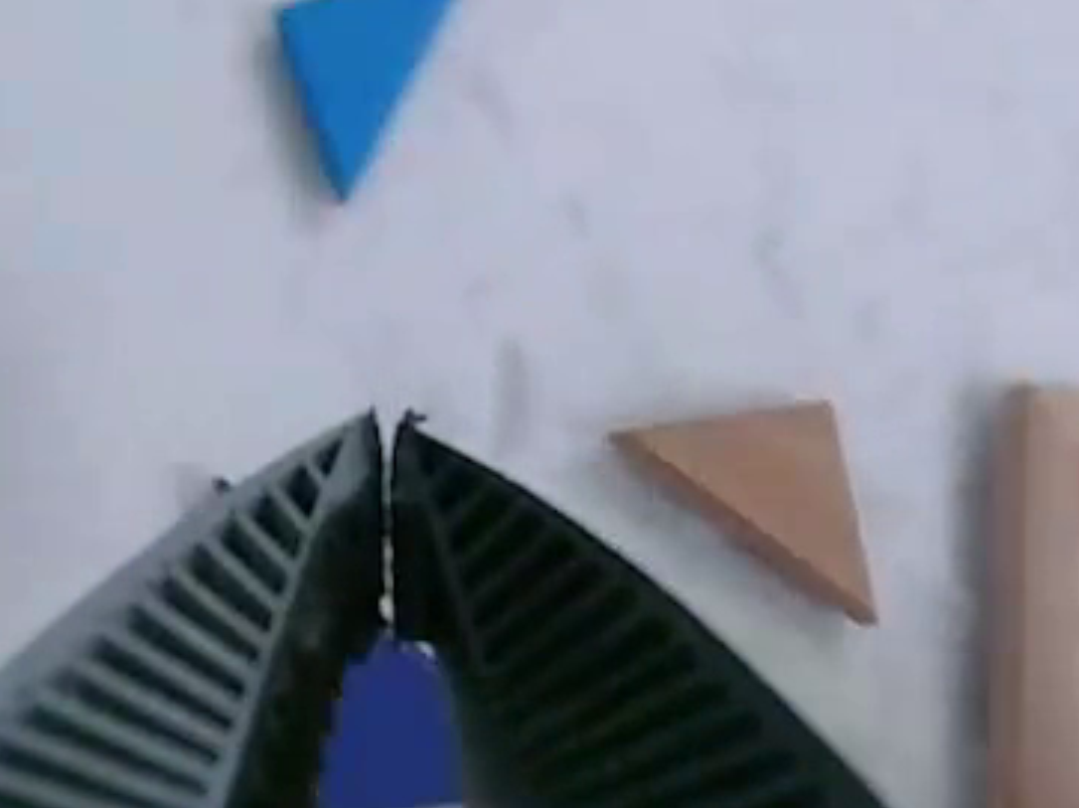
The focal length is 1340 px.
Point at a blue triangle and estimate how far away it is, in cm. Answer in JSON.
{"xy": [359, 61], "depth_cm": 20.7}
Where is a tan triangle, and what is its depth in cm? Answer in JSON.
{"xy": [779, 493], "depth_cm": 19.5}
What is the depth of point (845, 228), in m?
0.22
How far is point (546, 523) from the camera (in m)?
0.11
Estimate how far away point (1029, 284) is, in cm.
21.9
